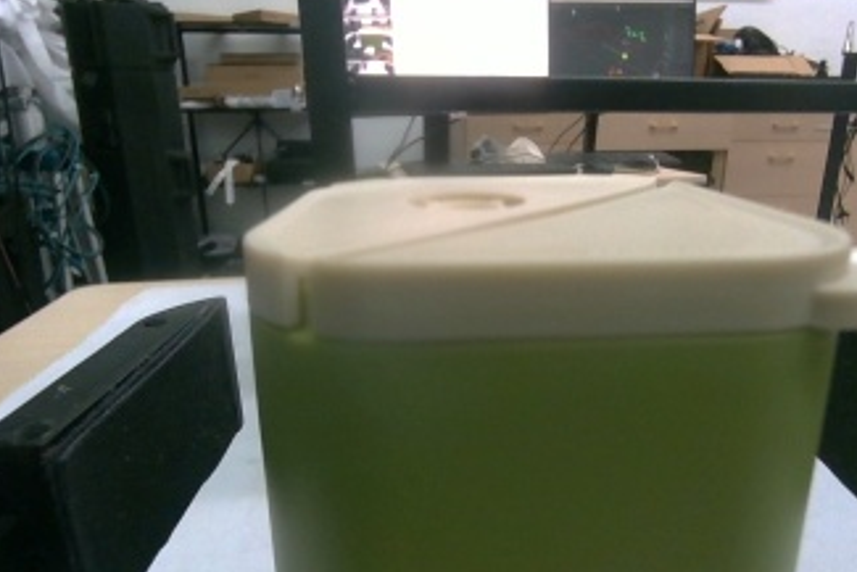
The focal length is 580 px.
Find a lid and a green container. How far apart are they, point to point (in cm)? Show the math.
Lid: at (441, 278), depth ≈ 4.5 cm
Green container: at (544, 341), depth ≈ 4.7 cm
Difference across the image ≈ 1.0 cm
Depth difference = 4.7 - 4.5 = 0.2 cm
Distance = sqrt(difference across the image^2 + depth difference^2) = sqrt(1.0^2 + 0.2^2) = 1.0 cm
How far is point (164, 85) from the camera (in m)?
2.152
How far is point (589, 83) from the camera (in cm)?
22.2
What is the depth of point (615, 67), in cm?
169.6
